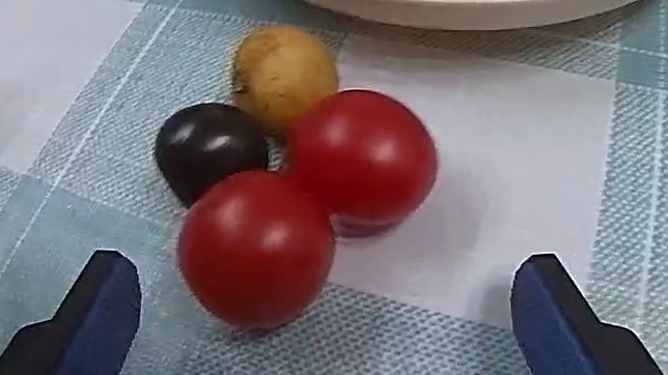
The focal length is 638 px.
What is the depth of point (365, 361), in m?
0.128
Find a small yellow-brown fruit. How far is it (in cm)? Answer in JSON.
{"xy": [284, 77], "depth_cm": 14.8}
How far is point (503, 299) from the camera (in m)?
0.131
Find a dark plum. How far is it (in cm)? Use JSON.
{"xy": [209, 152], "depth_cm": 13.5}
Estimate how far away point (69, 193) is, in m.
0.168
